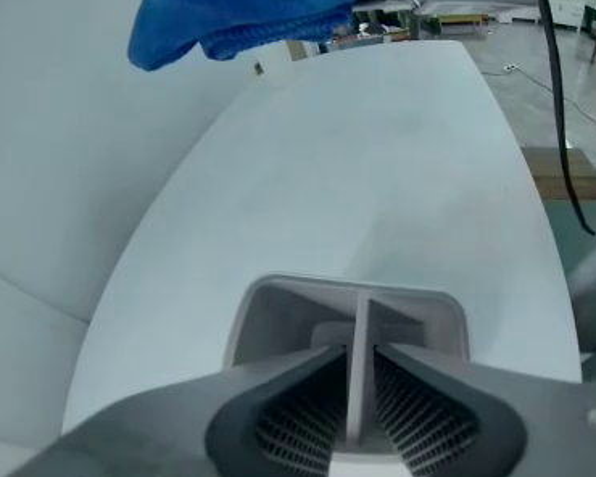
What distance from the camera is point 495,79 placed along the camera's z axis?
1.639 m

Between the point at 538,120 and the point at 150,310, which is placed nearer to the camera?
the point at 150,310

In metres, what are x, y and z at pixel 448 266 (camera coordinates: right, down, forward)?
(0.129, 0.026, 0.184)

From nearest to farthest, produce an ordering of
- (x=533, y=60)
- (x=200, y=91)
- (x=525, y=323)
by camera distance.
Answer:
(x=525, y=323)
(x=200, y=91)
(x=533, y=60)

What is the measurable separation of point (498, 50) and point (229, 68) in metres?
3.361

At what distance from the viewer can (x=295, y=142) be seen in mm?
396

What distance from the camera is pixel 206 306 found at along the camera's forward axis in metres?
0.275

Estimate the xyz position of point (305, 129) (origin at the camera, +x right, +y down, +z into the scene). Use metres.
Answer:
(0.008, -0.192, 0.411)

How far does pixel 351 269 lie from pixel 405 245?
0.056 metres

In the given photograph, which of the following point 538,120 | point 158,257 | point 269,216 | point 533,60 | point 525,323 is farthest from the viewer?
point 533,60

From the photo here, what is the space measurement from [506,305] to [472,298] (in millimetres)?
28

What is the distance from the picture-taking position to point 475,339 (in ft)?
0.477

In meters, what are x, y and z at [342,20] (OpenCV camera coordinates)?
(0.018, -0.121, 0.105)

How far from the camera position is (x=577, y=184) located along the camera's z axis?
78.5cm

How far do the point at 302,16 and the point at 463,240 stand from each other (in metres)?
0.213

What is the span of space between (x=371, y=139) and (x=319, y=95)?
0.772 feet

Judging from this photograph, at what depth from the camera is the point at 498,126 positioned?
9.50 inches

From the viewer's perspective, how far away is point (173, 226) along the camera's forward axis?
0.402m

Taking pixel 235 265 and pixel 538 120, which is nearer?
pixel 235 265

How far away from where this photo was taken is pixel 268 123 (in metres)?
0.487

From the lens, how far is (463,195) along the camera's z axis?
213 millimetres

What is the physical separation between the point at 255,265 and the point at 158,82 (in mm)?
645

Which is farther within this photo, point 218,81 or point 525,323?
point 218,81
